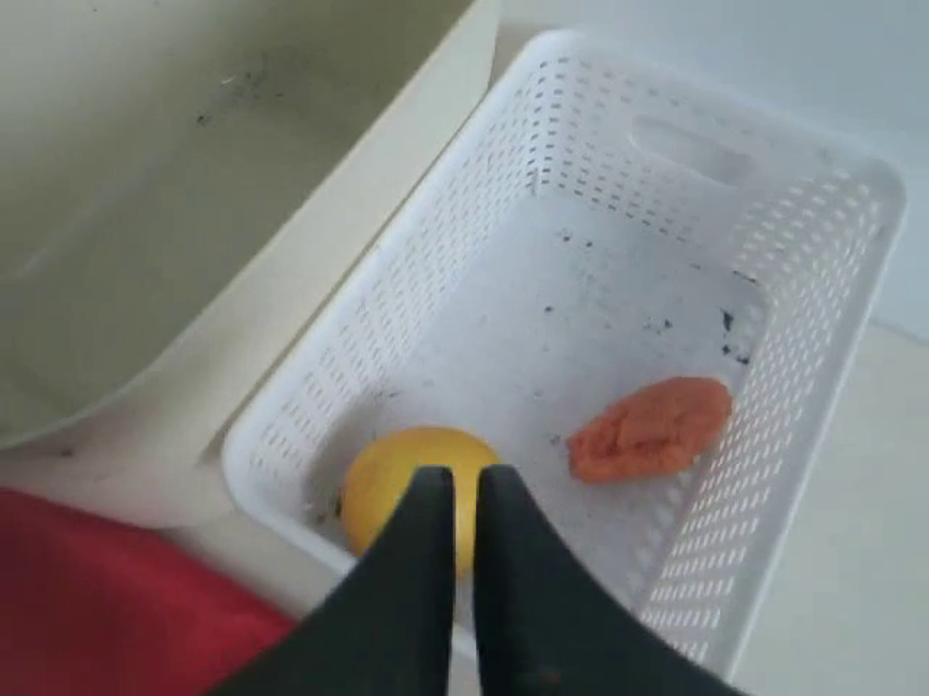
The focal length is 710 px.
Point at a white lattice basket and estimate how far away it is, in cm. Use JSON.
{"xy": [423, 289], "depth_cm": 28.1}
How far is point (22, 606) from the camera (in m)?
0.255
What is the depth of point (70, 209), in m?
0.327
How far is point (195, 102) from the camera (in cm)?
35.8
